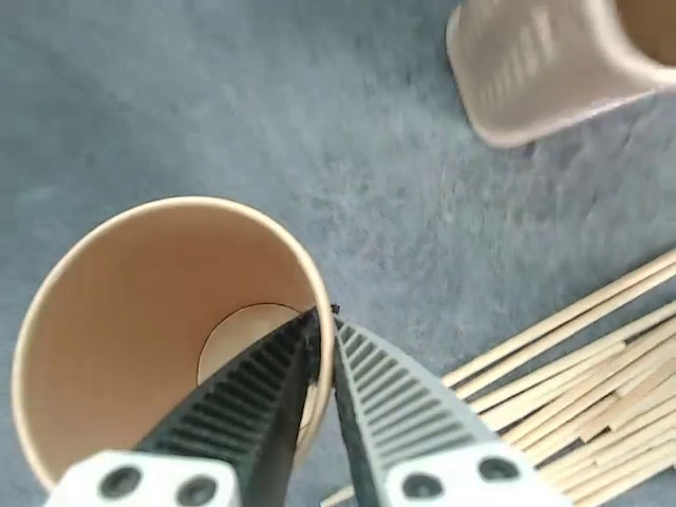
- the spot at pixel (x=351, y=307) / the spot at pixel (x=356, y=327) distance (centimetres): 15
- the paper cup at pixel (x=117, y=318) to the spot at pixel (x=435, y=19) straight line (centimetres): 20
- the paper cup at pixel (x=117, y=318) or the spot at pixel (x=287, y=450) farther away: paper cup at pixel (x=117, y=318)
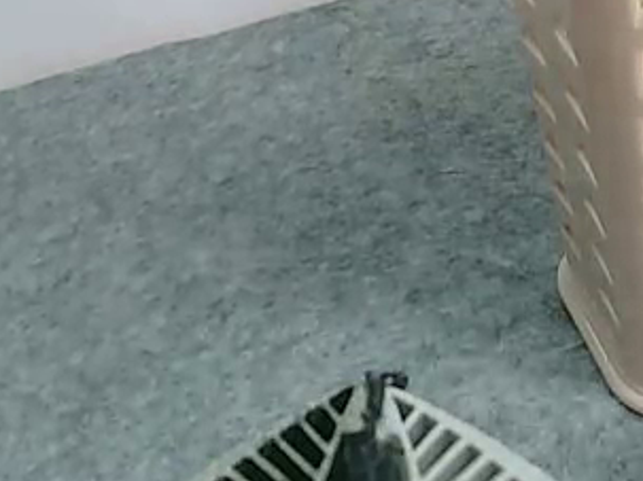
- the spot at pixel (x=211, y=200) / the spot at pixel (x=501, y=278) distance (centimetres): 13
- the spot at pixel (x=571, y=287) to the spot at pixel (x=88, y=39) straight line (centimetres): 30
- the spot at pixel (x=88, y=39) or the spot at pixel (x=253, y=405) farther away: spot at pixel (x=88, y=39)
